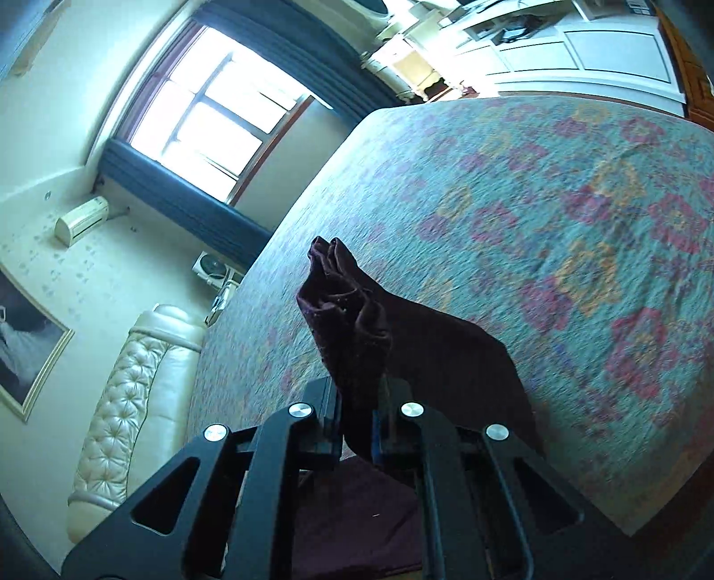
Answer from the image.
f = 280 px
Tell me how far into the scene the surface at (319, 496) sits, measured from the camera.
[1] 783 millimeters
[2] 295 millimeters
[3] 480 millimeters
[2]
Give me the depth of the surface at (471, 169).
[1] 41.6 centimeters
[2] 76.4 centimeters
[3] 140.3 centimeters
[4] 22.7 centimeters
[1]
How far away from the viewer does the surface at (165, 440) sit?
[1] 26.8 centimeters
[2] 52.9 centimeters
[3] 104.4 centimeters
[3]
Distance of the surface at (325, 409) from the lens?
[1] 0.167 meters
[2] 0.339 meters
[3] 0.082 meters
[3]
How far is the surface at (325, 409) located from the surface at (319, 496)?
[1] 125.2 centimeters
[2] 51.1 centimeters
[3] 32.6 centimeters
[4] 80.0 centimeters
[3]
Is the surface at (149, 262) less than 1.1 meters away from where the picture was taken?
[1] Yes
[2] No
[2]
